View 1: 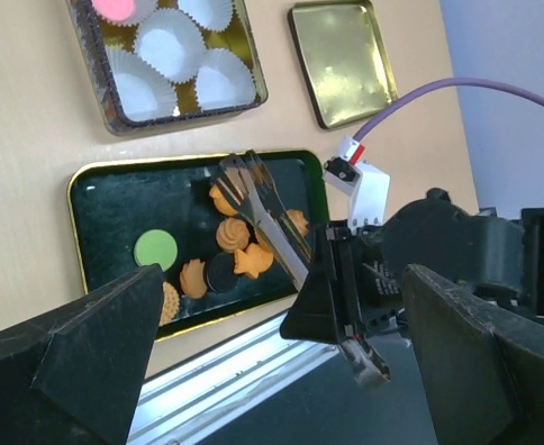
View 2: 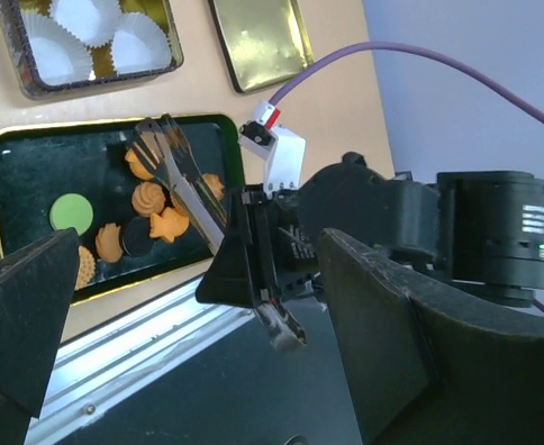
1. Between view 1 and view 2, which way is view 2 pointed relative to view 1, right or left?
right
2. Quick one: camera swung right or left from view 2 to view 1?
left
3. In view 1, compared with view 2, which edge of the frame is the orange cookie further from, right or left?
left
